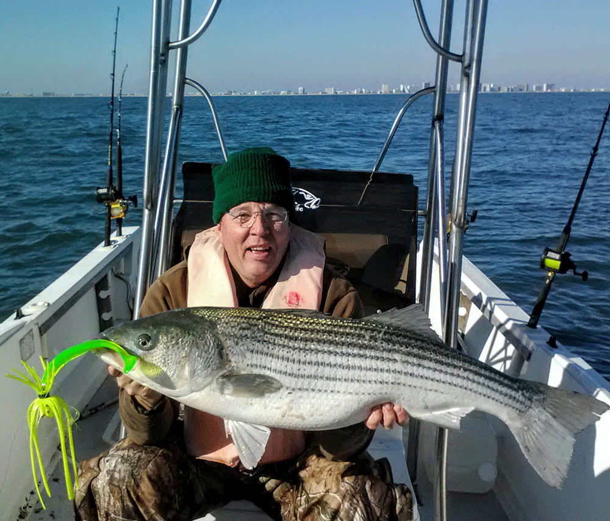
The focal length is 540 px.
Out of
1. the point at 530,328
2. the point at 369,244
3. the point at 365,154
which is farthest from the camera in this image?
the point at 365,154

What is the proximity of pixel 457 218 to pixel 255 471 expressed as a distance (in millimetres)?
1946

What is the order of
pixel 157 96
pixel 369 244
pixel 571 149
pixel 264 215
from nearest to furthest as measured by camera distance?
pixel 264 215 < pixel 157 96 < pixel 369 244 < pixel 571 149

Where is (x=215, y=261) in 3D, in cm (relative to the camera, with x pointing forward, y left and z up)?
(308, 51, 0)

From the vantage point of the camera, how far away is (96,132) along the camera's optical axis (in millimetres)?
32156

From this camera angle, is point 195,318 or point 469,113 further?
point 469,113

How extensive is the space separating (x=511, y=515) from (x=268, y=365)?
263 cm

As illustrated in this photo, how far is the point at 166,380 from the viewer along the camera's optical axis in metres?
2.33

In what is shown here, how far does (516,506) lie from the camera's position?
392 cm

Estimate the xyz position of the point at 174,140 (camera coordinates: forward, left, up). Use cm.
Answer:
(410, 99, 91)

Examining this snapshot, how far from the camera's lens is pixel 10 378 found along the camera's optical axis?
3596 millimetres

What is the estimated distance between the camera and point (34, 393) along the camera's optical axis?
12.9 ft

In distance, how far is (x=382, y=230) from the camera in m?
5.13

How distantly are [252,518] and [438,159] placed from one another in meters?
2.73

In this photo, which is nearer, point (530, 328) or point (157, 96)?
point (157, 96)

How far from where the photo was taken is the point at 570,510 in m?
3.31

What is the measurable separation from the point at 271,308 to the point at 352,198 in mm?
2710

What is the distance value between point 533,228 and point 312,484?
534 inches

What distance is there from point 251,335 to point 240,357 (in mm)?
108

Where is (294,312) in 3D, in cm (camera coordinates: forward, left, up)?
(263, 5, -25)

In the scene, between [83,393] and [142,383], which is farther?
[83,393]

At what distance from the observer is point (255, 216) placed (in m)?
2.98

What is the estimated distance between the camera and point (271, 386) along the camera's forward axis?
7.84 feet
